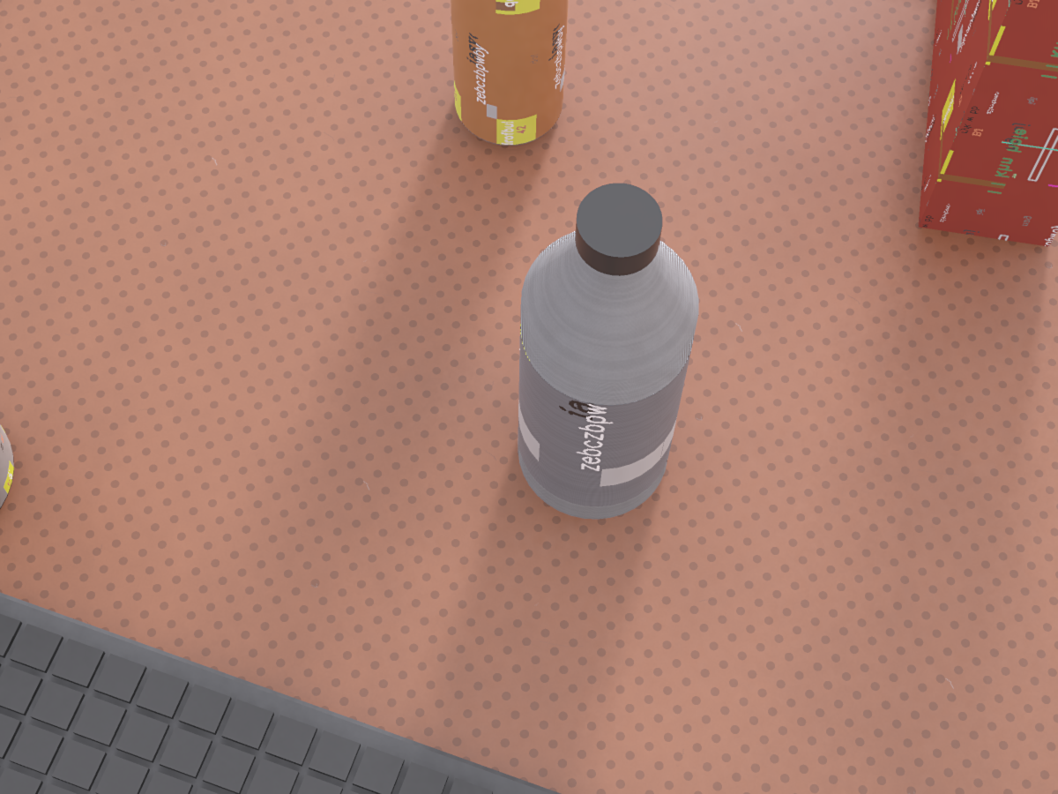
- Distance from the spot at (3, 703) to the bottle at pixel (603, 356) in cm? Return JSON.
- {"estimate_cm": 28.8}
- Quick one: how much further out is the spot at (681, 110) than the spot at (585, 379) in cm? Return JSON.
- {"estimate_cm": 21.6}
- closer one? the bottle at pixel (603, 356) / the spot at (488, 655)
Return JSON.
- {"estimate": "bottle at pixel (603, 356)"}
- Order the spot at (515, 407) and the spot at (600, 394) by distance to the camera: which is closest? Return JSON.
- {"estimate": "spot at (600, 394)"}
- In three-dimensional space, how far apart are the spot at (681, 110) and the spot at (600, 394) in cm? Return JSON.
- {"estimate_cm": 25.5}
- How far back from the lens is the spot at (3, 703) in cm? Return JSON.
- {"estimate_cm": 71.0}
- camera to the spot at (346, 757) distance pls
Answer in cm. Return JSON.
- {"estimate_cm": 70.2}
